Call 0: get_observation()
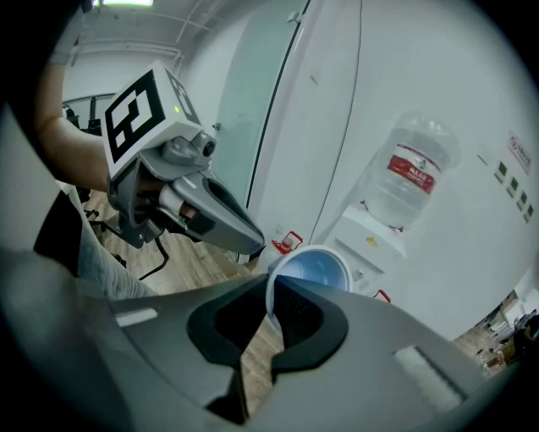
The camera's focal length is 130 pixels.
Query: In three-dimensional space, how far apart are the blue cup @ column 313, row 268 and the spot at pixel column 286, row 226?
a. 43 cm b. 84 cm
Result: b
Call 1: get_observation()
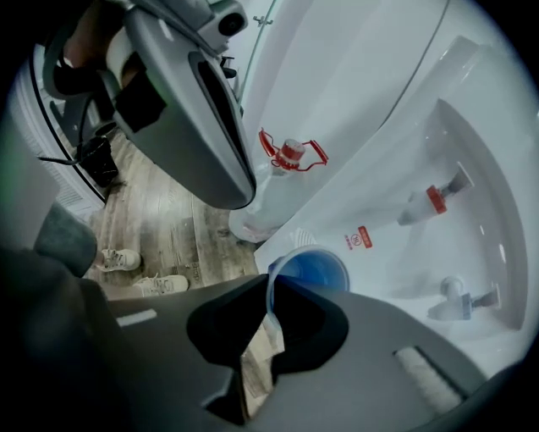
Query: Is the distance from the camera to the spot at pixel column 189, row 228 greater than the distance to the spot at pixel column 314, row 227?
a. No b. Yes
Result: b
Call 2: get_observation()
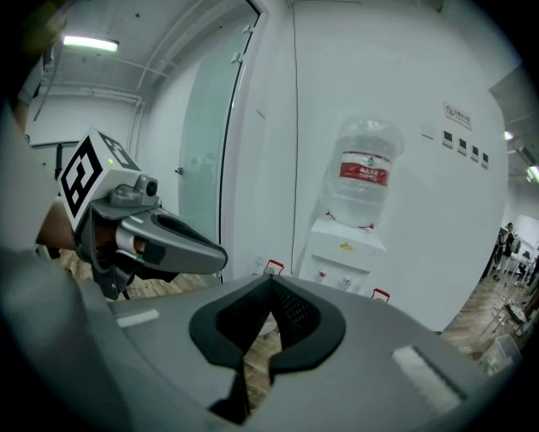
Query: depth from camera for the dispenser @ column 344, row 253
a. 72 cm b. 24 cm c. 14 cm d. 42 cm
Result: d
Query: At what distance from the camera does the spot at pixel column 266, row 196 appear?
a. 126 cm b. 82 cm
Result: b
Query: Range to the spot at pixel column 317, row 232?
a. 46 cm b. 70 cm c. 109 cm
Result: a
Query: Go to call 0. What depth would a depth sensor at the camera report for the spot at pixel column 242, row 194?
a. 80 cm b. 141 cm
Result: a
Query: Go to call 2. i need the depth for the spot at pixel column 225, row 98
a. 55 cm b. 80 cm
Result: a
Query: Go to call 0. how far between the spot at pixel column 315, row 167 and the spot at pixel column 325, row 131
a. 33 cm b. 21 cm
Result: b
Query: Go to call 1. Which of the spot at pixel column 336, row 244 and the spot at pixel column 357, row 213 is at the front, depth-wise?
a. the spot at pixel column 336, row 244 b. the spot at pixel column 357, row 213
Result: b
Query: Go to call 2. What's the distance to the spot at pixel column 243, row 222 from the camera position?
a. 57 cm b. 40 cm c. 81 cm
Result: c
